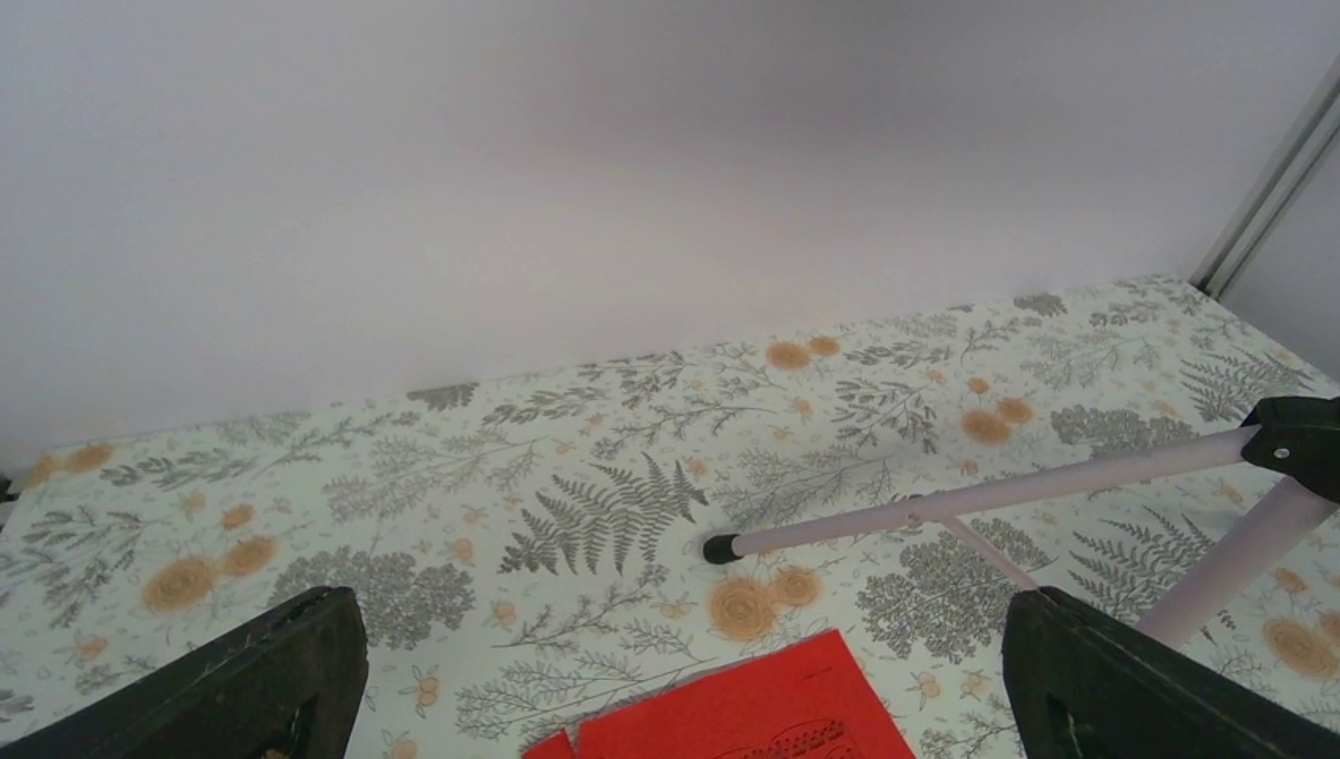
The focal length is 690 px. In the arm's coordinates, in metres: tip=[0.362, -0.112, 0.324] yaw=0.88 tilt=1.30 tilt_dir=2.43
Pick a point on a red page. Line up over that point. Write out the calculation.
Red page: at (794, 707)
Going straight down, the gripper lands: below the picture
Gap right in the picture ≈ 0.080 m
Gap up in the picture ≈ 0.128 m
Picture right, in the arm's axes = (cos(yaw), sin(yaw)) = (cos(0.88), sin(0.88)) = (0.637, 0.771)
Picture up, in the arm's axes = (-sin(yaw), cos(yaw)) = (-0.771, 0.637)
Move = gap right · picture right + gap up · picture up = 0.080 · (0.637, 0.771) + 0.128 · (-0.771, 0.637) = (-0.048, 0.143) m
New position = tip + move = (0.362, -0.112) + (-0.048, 0.143) = (0.314, 0.031) m
Length of the move = √((-0.048)² + 0.143²) = 0.151 m
Lined up to begin with (within 0.02 m)? 0.151 ≥ 0.02, so no
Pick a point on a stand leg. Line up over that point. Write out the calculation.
Stand leg: at (1208, 451)
Going straight down, the gripper lands: below the picture
Gap right in the picture ≈ 0.212 m
Gap up in the picture ≈ 0.135 m
Picture right, in the arm's axes = (cos(yaw), sin(yaw)) = (cos(0.88), sin(0.88)) = (0.637, 0.771)
Picture up, in the arm's axes = (-sin(yaw), cos(yaw)) = (-0.771, 0.637)
Move = gap right · picture right + gap up · picture up = 0.212 · (0.637, 0.771) + 0.135 · (-0.771, 0.637) = (0.031, 0.249) m
New position = tip + move = (0.362, -0.112) + (0.031, 0.249) = (0.393, 0.137) m
Length of the move = √(0.031² + 0.249²) = 0.251 m
Lined up to begin with (within 0.02 m)? 0.251 ≥ 0.02, so no
